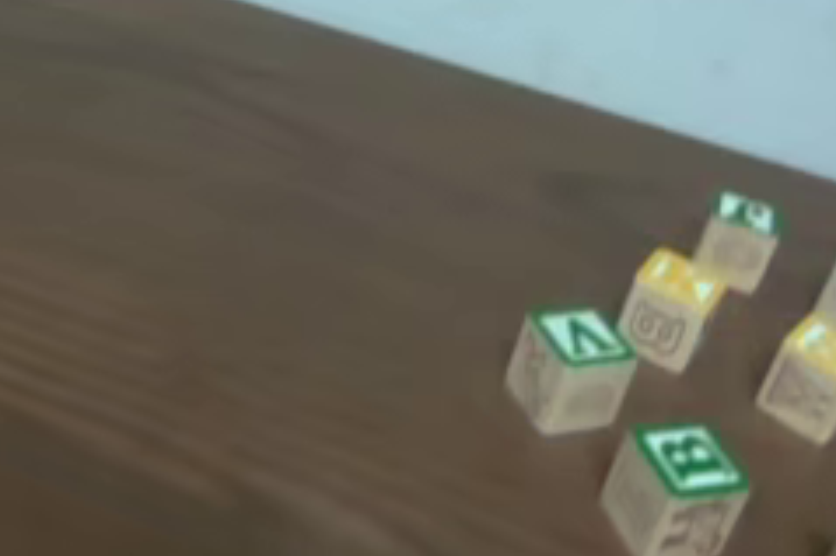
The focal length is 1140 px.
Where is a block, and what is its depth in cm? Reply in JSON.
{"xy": [673, 498], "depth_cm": 32.8}
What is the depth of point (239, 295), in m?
0.415
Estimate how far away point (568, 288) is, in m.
0.468
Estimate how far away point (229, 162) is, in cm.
49.4
